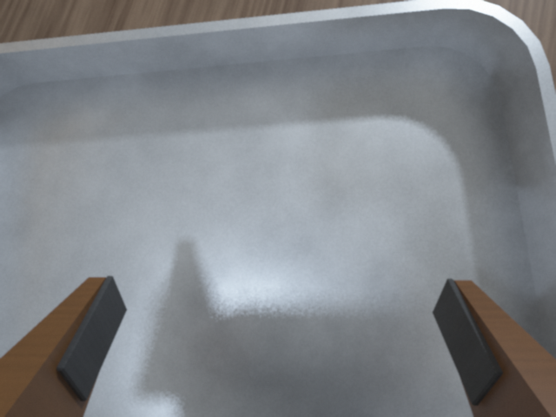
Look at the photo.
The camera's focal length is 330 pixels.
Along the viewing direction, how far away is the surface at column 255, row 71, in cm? 14.6
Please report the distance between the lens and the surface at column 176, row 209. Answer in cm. 13.8
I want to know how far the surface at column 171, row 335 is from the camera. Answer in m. 0.129
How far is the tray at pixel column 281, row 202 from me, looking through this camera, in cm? 13.5
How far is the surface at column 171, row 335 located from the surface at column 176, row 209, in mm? 49
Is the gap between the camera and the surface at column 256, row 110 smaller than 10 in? yes
